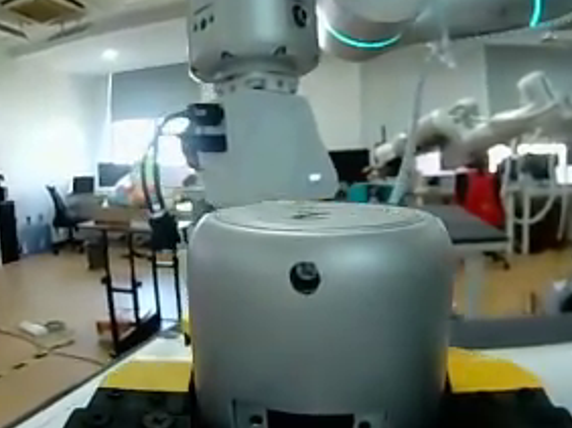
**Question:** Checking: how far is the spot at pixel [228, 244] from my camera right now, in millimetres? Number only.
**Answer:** 74

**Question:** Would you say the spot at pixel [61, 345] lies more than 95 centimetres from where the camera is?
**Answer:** Yes.

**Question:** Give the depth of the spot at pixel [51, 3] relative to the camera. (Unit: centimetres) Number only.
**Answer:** 328.5

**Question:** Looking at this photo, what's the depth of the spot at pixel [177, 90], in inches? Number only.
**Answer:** 189.6

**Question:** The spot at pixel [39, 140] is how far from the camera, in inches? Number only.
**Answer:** 182.5

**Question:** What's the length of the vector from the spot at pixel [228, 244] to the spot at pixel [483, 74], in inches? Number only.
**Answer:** 187.0

